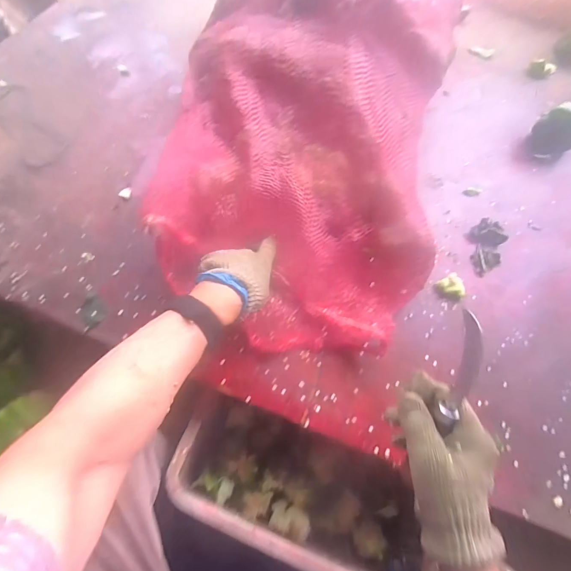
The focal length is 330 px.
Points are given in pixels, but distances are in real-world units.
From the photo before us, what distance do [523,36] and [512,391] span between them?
916mm

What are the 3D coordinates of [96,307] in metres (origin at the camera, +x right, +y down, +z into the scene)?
(-0.263, 0.030, 0.447)

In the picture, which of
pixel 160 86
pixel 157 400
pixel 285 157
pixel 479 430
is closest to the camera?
pixel 157 400

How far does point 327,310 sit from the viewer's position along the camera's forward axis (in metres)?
0.46

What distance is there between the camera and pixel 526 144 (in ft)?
2.27

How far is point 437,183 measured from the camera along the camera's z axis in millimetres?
618

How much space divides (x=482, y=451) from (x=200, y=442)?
1.257 ft

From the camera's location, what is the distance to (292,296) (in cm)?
46.8

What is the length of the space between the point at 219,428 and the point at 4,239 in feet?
1.43

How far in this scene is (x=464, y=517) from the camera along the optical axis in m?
0.26

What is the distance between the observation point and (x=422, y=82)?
560mm

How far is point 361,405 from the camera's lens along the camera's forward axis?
1.381ft

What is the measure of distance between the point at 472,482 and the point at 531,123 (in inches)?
29.67

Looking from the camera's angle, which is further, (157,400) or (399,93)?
(399,93)

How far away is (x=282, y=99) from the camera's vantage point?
0.51 metres

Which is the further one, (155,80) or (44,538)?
(155,80)

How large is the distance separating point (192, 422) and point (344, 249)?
0.32 meters

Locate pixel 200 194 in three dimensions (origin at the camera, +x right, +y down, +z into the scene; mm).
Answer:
(-115, -122, 440)

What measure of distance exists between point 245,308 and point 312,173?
24.7 cm

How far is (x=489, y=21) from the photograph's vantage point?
2.874 ft

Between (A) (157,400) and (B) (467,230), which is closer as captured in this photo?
(A) (157,400)

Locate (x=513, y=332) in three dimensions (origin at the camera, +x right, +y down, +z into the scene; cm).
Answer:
(31.9, 6.6, 49.1)

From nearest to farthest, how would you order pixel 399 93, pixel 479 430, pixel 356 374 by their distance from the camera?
pixel 479 430
pixel 356 374
pixel 399 93
